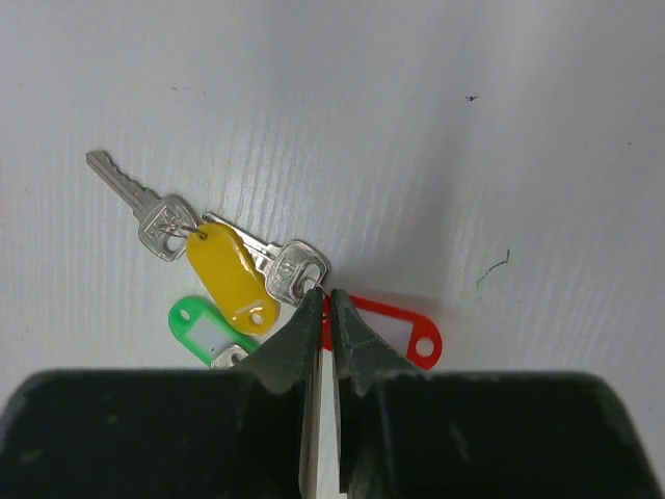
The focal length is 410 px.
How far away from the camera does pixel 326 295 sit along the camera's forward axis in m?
0.15

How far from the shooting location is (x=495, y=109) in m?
0.13

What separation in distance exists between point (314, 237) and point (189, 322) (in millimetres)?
64

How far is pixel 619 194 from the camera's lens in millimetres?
131

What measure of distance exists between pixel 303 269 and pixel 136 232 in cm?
6.9

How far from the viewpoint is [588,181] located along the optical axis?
0.13 m

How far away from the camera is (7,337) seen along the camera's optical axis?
0.18 m

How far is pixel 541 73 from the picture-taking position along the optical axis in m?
0.13

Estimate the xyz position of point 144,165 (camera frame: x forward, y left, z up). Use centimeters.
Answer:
(15.4, 7.1, 3.2)

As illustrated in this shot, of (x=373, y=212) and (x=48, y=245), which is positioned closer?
(x=373, y=212)

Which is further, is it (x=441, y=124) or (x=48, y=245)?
(x=48, y=245)

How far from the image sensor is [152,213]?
6.17 inches

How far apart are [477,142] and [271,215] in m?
0.08

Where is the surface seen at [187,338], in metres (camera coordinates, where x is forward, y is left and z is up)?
(0.168, 0.060, -0.036)

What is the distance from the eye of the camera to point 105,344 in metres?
0.18

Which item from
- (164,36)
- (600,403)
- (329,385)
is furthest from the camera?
(164,36)

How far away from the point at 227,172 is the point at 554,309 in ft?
0.42
